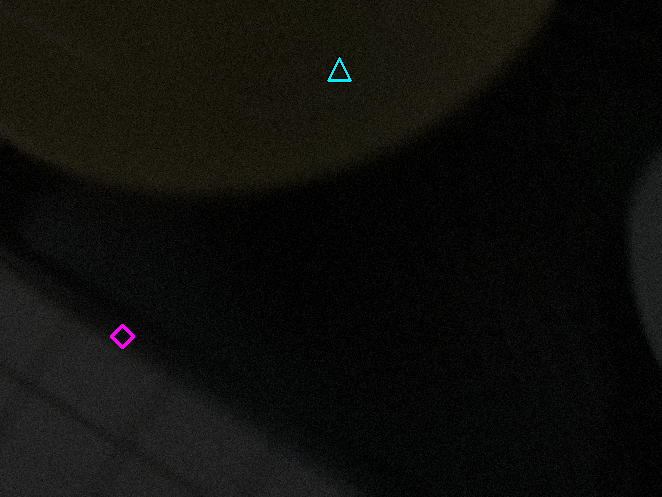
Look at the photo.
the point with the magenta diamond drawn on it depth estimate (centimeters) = 27.8
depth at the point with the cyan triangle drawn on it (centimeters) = 30.0
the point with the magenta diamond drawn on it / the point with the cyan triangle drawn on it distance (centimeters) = 13.9
